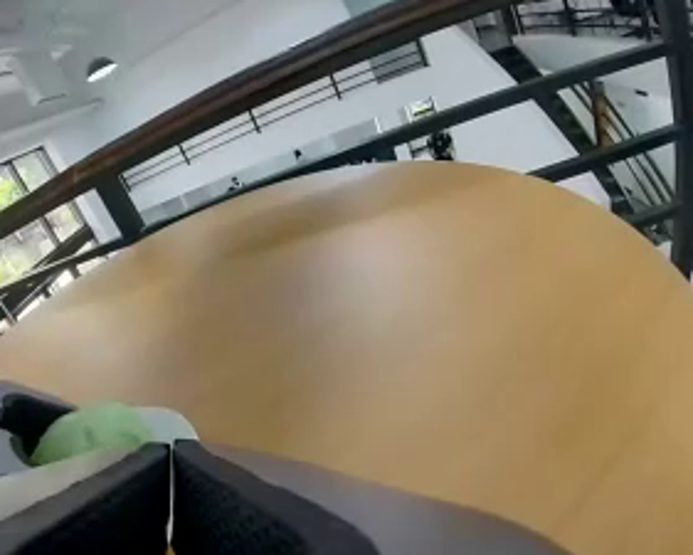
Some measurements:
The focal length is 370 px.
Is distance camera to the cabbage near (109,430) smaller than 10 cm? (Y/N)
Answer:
N.
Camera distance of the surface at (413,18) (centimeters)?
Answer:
Maybe 63.7 cm.
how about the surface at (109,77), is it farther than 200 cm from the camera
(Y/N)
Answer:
Y.
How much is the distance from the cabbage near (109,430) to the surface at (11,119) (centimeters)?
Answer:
About 582.8 cm.
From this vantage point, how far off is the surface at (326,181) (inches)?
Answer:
Somewhere near 27.0 in.
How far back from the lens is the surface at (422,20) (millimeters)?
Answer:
Somewhere near 642 mm.
